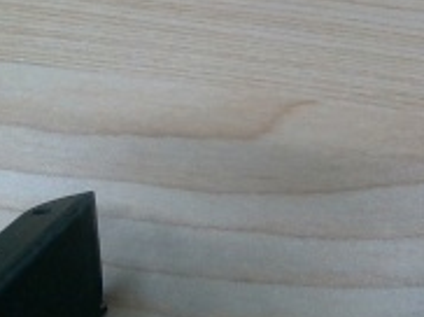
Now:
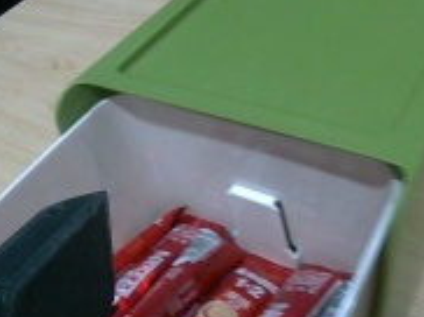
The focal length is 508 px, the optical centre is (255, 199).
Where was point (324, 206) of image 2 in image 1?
out of view
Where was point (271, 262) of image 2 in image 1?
out of view
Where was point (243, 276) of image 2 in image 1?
out of view
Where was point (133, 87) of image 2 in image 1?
out of view
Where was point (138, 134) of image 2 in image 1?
out of view
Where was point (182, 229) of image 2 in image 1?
out of view
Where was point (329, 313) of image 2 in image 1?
out of view
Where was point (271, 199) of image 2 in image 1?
out of view
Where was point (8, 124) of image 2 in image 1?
out of view
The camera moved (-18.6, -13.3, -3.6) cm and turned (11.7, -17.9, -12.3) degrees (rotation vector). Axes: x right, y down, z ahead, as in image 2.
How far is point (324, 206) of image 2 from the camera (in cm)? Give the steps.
Match in image 1: out of view, so can't triangulate
Estimated depth ~ 19.9 cm
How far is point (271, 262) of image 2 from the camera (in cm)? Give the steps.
Match in image 1: out of view, so can't triangulate
Estimated depth ~ 24.6 cm
